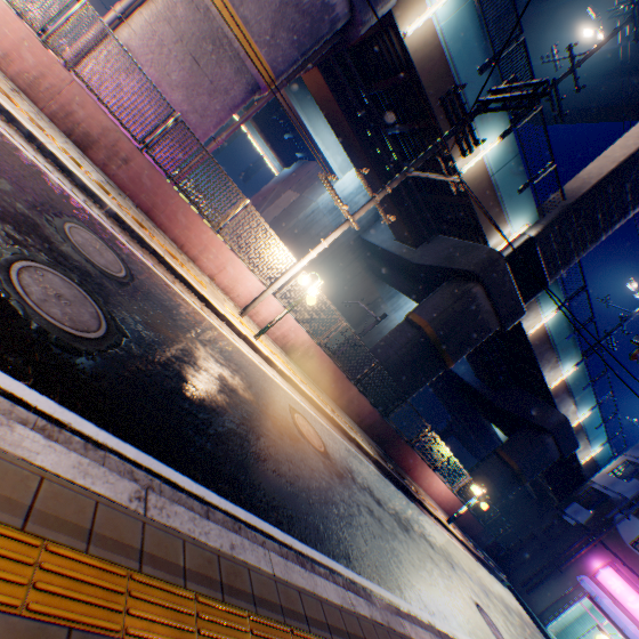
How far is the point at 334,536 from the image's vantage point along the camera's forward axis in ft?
17.6

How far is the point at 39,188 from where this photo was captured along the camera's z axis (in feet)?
17.2

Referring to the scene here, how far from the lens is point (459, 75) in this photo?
1276 centimetres

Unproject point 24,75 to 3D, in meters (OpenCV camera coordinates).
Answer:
(-6.04, -4.97, 7.25)

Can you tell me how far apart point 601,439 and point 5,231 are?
34957 millimetres

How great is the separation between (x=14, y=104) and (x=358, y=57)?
1250cm

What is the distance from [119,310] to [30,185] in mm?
2407

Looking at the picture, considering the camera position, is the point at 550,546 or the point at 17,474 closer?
the point at 17,474

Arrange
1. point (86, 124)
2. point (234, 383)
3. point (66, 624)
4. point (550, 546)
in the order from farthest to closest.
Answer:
point (550, 546), point (86, 124), point (234, 383), point (66, 624)

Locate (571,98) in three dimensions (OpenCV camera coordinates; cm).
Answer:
(1619, -1425, 2457)

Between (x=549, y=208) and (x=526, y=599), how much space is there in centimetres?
2255

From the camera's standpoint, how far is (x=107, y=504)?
7.05 ft

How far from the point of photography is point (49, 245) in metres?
4.29

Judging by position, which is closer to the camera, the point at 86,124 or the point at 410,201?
the point at 86,124

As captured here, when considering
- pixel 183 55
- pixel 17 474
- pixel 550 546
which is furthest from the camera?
pixel 550 546

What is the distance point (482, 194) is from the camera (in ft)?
49.6

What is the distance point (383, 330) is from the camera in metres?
27.7

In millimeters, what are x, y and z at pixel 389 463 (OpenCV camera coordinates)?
(2805, 5854, 14841)

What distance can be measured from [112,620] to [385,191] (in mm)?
10338

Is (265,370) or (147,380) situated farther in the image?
(265,370)

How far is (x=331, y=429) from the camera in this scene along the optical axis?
1096 cm

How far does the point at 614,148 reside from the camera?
55.5 feet

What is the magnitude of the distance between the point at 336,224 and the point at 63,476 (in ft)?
72.4
